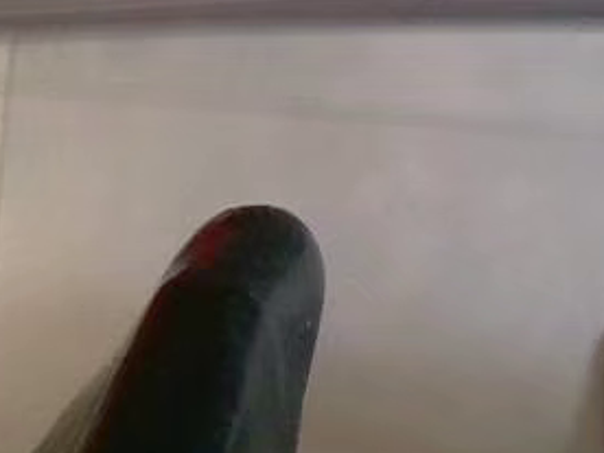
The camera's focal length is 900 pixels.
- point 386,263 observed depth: 0.68 metres
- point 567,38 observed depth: 0.61 metres
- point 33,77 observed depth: 0.80 metres
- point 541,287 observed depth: 0.63 metres
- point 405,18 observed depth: 0.66 metres
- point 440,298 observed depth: 0.66 metres
